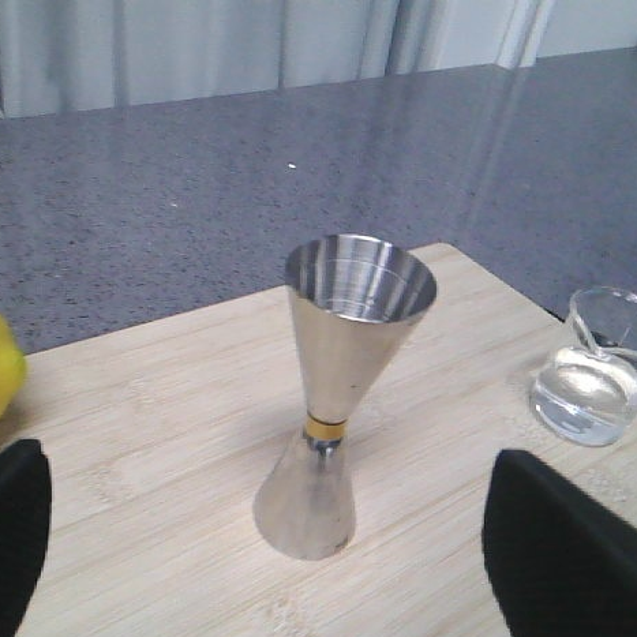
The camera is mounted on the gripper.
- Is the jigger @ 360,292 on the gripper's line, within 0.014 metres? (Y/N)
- N
